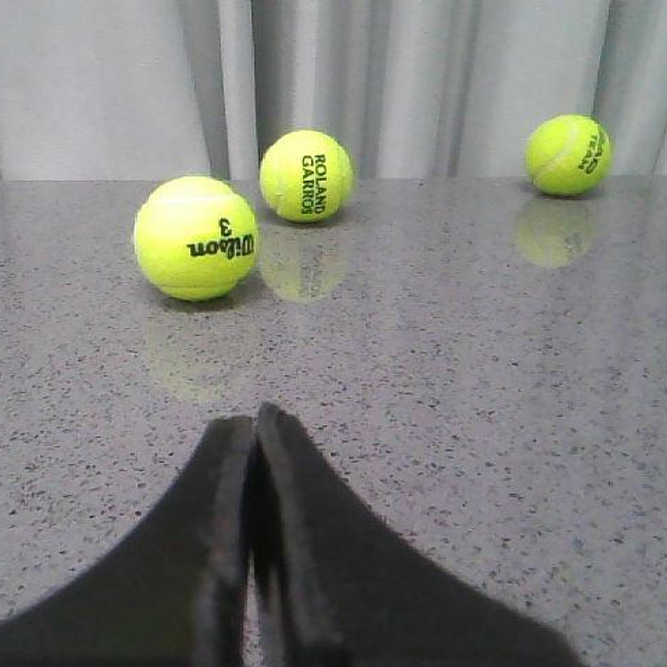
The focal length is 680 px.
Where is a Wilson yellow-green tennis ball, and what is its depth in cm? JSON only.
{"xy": [567, 160], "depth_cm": 54.1}
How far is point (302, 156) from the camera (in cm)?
48.1
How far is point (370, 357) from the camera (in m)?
0.321
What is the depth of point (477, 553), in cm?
20.8
